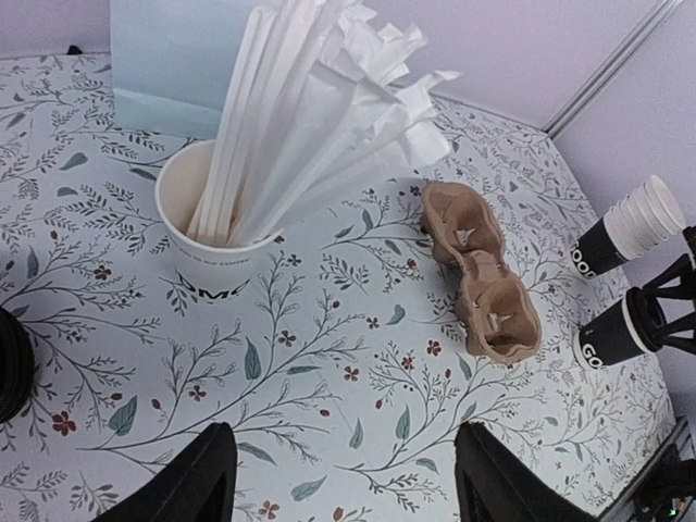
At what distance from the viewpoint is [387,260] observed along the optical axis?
1.251 ft

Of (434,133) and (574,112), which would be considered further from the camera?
(574,112)

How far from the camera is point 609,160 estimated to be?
0.669 meters

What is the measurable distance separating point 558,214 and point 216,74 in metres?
0.579

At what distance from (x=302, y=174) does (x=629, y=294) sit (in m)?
0.432

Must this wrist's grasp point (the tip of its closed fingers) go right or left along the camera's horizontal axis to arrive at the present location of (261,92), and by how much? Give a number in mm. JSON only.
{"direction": "left", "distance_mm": 44}

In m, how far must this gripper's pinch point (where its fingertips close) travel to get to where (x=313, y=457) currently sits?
0.197

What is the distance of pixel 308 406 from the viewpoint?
278 mm

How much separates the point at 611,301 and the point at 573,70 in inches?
19.47

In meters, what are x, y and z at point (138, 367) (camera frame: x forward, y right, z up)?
(0.242, -0.156, -0.084)

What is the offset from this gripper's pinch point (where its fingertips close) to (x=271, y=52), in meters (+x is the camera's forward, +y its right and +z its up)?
(0.072, -0.037, 0.154)

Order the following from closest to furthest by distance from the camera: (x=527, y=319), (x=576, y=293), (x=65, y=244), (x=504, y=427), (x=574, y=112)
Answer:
(x=65, y=244) < (x=504, y=427) < (x=527, y=319) < (x=576, y=293) < (x=574, y=112)

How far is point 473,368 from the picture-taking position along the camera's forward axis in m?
0.355

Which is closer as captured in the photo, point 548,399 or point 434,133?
point 434,133

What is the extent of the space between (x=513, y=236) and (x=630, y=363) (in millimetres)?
313

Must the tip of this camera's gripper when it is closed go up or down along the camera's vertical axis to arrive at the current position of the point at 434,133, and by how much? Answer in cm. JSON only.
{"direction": "up", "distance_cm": 9.5}

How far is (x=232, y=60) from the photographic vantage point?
0.282m

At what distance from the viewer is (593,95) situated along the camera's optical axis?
67.4cm

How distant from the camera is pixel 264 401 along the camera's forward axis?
26.7cm

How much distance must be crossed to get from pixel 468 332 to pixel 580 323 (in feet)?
0.770

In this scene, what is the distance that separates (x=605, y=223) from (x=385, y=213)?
1.114 feet

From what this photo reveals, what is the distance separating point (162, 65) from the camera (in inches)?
10.83

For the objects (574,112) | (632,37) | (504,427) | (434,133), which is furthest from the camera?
(574,112)

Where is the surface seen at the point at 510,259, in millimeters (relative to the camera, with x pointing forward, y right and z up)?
(463, 221, -5)

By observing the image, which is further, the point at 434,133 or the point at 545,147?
the point at 545,147

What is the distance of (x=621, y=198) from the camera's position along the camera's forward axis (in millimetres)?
650

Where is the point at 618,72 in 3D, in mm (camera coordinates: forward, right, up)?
(608, 617, 414)
